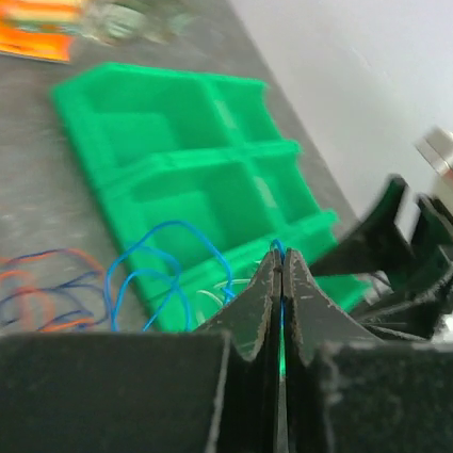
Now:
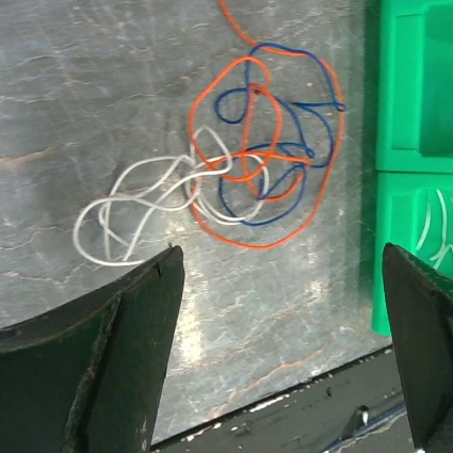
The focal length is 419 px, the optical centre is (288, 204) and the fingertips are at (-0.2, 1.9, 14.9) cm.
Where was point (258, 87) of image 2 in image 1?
[26, 288]
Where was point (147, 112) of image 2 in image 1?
out of view
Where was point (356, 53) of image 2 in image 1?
[97, 233]
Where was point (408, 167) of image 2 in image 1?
[167, 288]
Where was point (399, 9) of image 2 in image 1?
[110, 195]
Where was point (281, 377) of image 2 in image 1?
out of view
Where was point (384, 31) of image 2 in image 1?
[108, 211]
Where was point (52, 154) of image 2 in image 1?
out of view
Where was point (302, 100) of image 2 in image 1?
[65, 281]
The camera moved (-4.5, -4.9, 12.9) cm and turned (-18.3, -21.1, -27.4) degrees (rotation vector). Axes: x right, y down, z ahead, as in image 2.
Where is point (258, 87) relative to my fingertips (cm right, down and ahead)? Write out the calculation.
Match in image 1: (26, 288)
Lens distortion: small
With the camera's turn undone = (26, 288) rotated by (18.3, 21.1, 27.4) degrees = (221, 73)
Shift in x = 221 - 258 = -37 px
Pixels from centre = 221 - 288 = -67 px
Depth = (focal length * move right - pixels from centre * move ahead) / shift = (419 * (-4.5) - (-67) * 12.9) / (-37) = (-1885.5 - (-864.3)) / (-37) = -1021.2 / (-37) = 27.6 cm
Right of the camera = (x - centre x) * depth / focal length = (258 - 288) * 27.6 / 419 = -2.0 cm
Down from the camera = (y - centre y) * depth / focal length = (87 - 204) * 27.6 / 419 = -7.7 cm
From the fingertips = (right, down, depth) - fingertips = (-2.0, -7.7, 27.6) - (-0.2, 1.9, 14.9) = (-1.8, -9.6, 12.7) cm
Between the fingers? no
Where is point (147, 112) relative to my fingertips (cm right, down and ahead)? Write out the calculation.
Match in image 1: out of view, so can't triangulate
Estimated depth: about 23.5 cm
Right of the camera = (x - centre x) * depth / focal length = (147 - 288) * 23.5 / 419 = -7.9 cm
Down from the camera = (y - centre y) * depth / focal length = (112 - 204) * 23.5 / 419 = -5.2 cm
From the fingertips = (right, down, depth) - fingertips = (-7.9, -5.2, 23.5) - (-0.2, 1.9, 14.9) = (-7.7, -7.1, 8.6) cm
Between the fingers? no
